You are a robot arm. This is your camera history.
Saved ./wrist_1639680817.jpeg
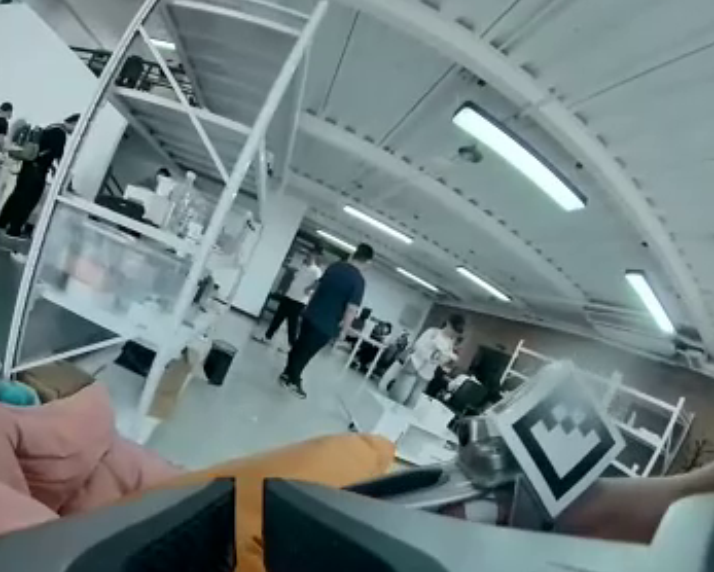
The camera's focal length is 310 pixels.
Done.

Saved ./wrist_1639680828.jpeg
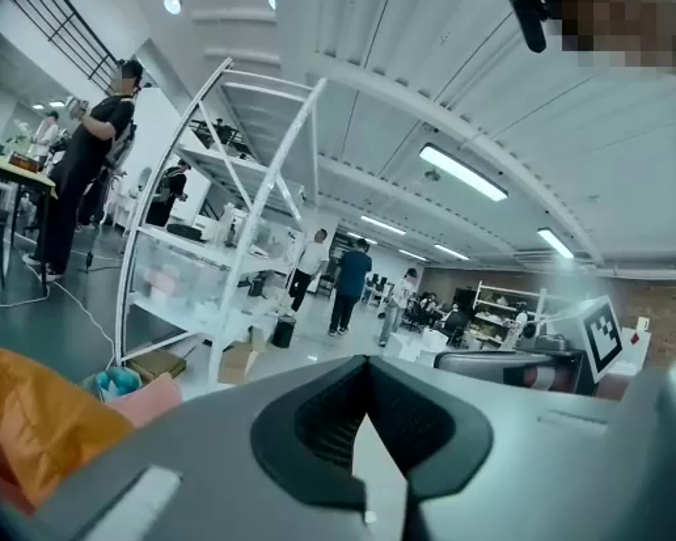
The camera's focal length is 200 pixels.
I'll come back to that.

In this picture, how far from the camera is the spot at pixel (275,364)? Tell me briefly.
188.6 cm, roughly.

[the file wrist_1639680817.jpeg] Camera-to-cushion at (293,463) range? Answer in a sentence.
It's about 41.8 cm away.

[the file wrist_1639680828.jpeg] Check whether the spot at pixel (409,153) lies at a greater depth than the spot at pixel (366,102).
yes

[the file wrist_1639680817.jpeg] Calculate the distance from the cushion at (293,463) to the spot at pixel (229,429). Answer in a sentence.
They're about 168.3 cm apart.

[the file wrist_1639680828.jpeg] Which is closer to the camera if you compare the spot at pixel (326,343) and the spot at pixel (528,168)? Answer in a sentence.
The closer one is the spot at pixel (528,168).

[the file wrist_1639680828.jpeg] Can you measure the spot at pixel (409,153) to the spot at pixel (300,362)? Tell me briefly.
Just about 298.6 cm.

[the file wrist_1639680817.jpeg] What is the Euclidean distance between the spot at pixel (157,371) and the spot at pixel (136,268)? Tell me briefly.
Around 38.4 cm, point to point.

